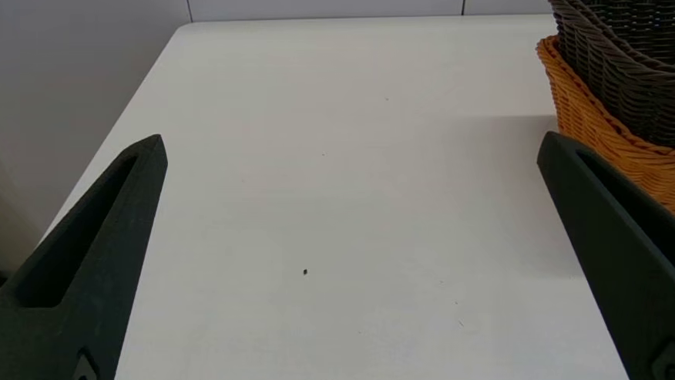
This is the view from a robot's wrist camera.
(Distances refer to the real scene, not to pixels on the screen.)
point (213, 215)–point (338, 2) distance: 433 mm
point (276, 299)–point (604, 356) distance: 214 mm
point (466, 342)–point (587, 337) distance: 78 mm
